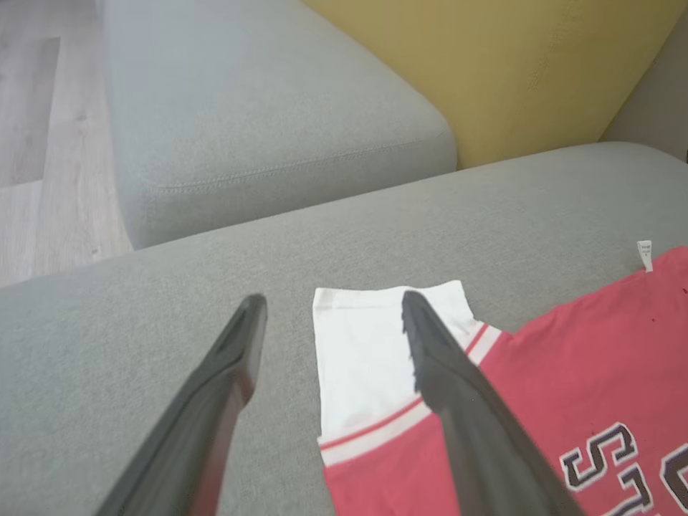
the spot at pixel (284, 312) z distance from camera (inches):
11.4
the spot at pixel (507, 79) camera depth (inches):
22.7
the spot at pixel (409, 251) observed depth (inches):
13.8
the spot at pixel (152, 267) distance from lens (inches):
12.7
